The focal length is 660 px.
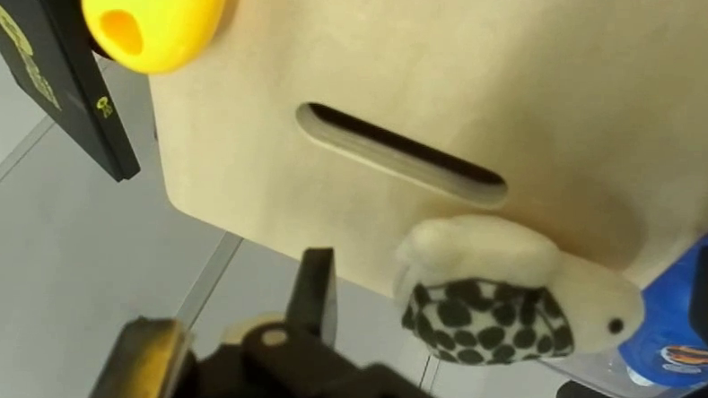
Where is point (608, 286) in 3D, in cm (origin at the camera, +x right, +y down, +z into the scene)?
(6.4, 2.2, 16.1)

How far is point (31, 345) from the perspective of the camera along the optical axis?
3.803ft

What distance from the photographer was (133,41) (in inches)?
5.72

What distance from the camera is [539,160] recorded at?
0.15m

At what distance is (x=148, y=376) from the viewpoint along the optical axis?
0.10m

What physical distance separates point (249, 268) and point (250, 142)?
1.14 metres

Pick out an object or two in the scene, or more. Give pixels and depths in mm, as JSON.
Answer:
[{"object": "wooden casing", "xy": [562, 82], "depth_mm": 133}]

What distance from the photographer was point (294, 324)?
0.12 m

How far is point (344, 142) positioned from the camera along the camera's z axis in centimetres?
17.8

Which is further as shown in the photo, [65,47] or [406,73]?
[65,47]

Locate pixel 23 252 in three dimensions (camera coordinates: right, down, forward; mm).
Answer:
(-600, 98, 1246)

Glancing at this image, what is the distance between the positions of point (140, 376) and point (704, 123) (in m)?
0.11

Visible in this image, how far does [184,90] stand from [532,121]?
97 millimetres

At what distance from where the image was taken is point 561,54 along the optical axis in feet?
0.42

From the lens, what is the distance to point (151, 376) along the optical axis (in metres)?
0.10

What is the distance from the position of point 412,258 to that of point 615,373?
0.30 metres

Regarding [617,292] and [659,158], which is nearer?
[659,158]

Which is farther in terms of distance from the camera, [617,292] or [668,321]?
[668,321]
